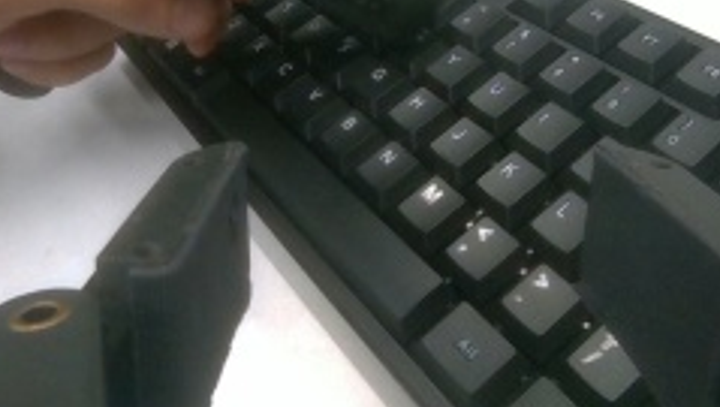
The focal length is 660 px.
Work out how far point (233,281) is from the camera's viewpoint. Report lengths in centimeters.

Maybe 9 centimeters.

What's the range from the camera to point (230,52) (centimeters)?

It's 23 centimeters away.

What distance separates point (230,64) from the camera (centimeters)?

About 23 centimeters from the camera.

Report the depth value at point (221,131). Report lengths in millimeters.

About 208 millimeters.

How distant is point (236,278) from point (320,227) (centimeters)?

They're about 9 centimeters apart.

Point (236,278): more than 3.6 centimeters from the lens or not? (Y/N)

Y

